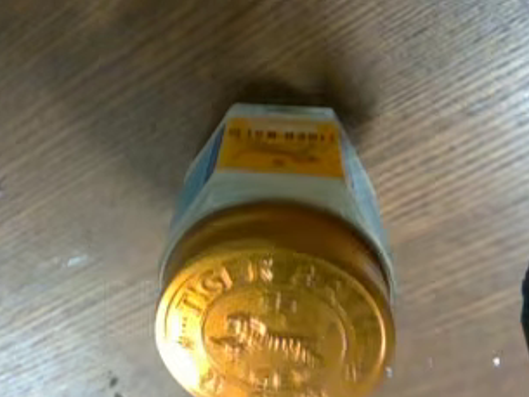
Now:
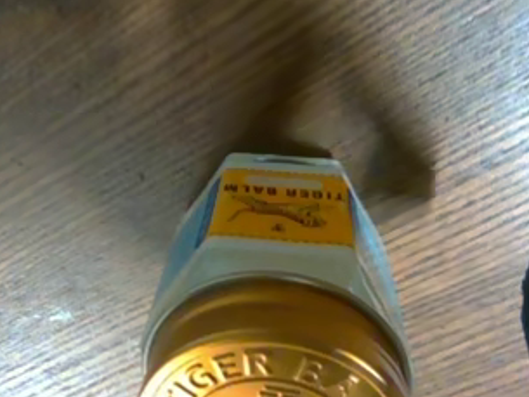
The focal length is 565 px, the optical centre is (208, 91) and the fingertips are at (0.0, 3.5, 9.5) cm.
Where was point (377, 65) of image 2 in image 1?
[366, 21]
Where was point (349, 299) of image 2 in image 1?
[339, 217]
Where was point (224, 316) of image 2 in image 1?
[231, 231]
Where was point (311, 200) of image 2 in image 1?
[307, 141]
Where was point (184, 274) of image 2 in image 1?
[194, 206]
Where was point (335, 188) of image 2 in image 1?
[328, 132]
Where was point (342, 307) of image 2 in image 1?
[334, 224]
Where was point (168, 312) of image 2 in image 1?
[180, 237]
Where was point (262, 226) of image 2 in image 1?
[263, 161]
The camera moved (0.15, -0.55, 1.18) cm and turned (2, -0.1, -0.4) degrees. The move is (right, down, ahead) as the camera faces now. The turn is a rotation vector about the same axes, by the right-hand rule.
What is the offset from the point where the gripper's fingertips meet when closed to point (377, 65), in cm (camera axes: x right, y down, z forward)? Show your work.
Same point in image 1: (366, 21)
Lens distortion: small
Corrected for the turn = (366, 21) rotated by (-2, 0.1, 0.4) degrees = (367, 42)
Shift in y = 42 − 65 = -23 px
Pixels from centre = 42 − 91 = -49 px
Depth = (focal length × move down − pixels from centre × move ahead) ÷ shift = (565 × (-0.55) − (-49) × 1.18) ÷ (-23) = (-310.75 − (-57.82)) ÷ (-23) = -252.93 ÷ (-23) = 11.0 cm
Right of the camera = (x − centre x) × depth ÷ focal length = (377 − 208) × 11.0 ÷ 565 = 3.3 cm
Down from the camera = (y − centre y) × depth ÷ focal length = (65 − 91) × 11.0 ÷ 565 = -0.5 cm
From the fingertips = (right, down, depth) − fingertips = (3.3, -0.5, 11.0) − (0.0, 3.5, 9.5) = (3.3, -4.0, 1.5) cm
Is that point where the fingertips would close? no
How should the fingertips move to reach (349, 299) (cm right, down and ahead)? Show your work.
Same point in image 1: (339, 217)
Lens distortion: small
Corrected for the turn = (339, 217) rotated by (-2, 0.1, 0.4) degrees = (340, 239)
Shift in y = 239 − 299 = -60 px
Pixels from centre = 239 − 91 = 148 px
Depth = (focal length × move down − pixels from centre × move ahead) ÷ shift = (565 × (-0.55) − 148 × 1.18) ÷ (-60) = (-310.75 − 174.64) ÷ (-60) = -485.39 ÷ (-60) = 8.1 cm
Right of the camera = (x − centre x) × depth ÷ focal length = (349 − 208) × 8.1 ÷ 565 = 2.0 cm
Down from the camera = (y − centre y) × depth ÷ focal length = (299 − 91) × 8.1 ÷ 565 = 3.0 cm
From the fingertips = (right, down, depth) − fingertips = (2.0, 3.0, 8.1) − (0.0, 3.5, 9.5) = (2.0, -0.5, -1.4) cm
Is that point where the fingertips would close? maybe
